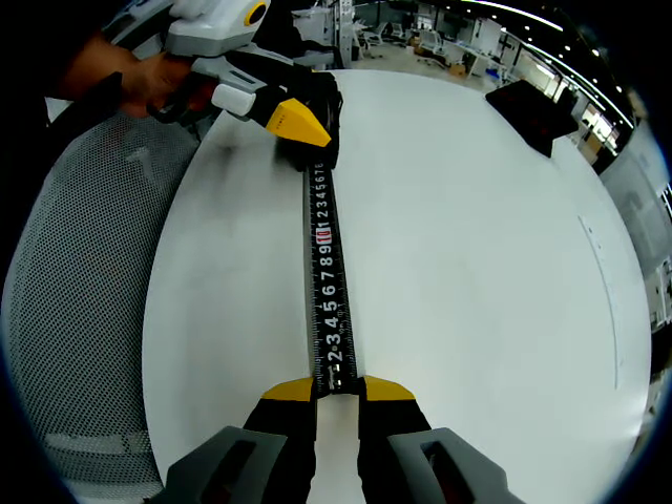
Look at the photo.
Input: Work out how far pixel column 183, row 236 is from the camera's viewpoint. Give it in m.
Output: 0.171 metres
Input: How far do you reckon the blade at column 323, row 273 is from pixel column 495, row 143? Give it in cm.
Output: 32.3 centimetres
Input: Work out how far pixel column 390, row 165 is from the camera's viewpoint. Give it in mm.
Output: 201 millimetres
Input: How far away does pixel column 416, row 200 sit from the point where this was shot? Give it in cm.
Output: 18.2 centimetres
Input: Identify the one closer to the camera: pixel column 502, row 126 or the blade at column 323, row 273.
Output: the blade at column 323, row 273
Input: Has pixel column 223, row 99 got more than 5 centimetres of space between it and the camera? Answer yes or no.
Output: yes
